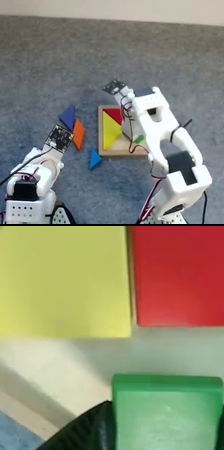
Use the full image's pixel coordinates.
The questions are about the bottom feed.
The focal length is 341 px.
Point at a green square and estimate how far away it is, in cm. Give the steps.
Location: (168, 426)
Endpoints: (114, 420), (218, 425)
Apparent span = sqrt((218 - 114)^2 + (425 - 420)^2) = 104 px
Physical span: about 3.4 cm
Depth = focal length * physical span / apparent span = 341 * 3.4 / 104 = 11.1 cm
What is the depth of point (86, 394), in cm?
13.2
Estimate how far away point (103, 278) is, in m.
0.101
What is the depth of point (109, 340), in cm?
12.1
